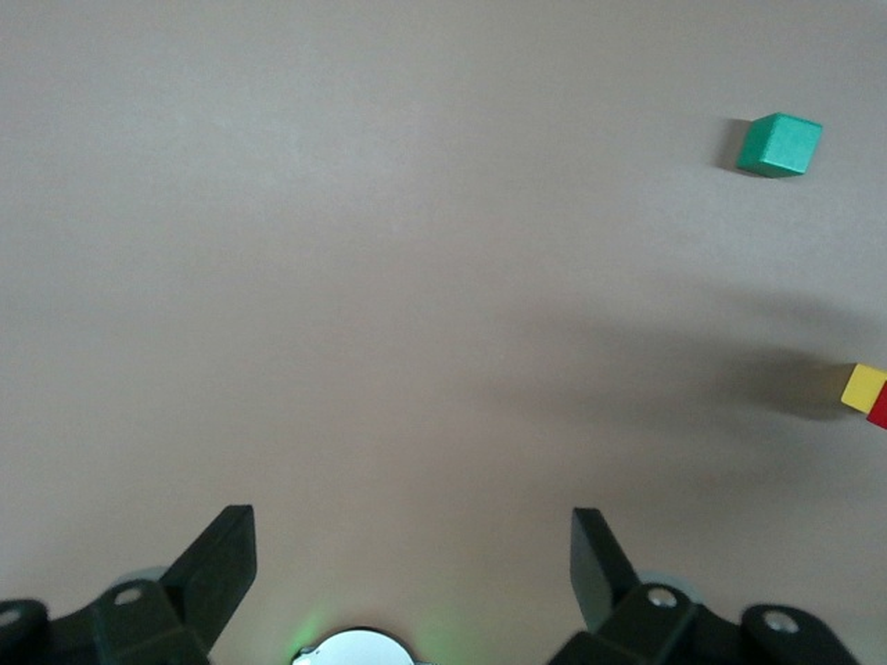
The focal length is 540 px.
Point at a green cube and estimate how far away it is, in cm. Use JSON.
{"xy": [780, 142], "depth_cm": 53.3}
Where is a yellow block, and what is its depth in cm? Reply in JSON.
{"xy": [866, 381], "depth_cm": 61.1}
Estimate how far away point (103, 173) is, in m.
0.589
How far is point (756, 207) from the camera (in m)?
0.591
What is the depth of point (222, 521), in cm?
13.9
